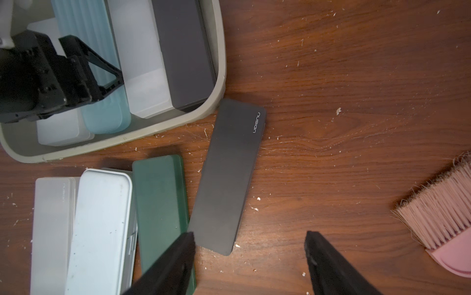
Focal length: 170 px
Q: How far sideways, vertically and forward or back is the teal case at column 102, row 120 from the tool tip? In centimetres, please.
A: left: 22.7 / up: 0.7 / forward: 19.2
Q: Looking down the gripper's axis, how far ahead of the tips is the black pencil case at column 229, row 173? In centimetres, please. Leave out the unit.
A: 12.9
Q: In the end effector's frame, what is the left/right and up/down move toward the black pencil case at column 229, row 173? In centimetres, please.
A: left: 1.8 / down: 4.5
